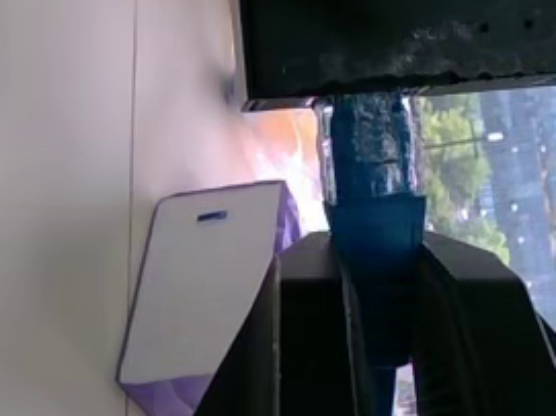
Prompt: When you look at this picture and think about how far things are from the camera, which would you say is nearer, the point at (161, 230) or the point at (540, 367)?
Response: the point at (540, 367)

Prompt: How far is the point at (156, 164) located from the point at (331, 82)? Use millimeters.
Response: about 314 mm

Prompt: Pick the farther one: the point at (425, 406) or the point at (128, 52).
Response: the point at (128, 52)

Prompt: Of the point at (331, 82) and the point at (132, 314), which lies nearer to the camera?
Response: the point at (331, 82)

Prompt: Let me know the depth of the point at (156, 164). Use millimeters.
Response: about 389 mm

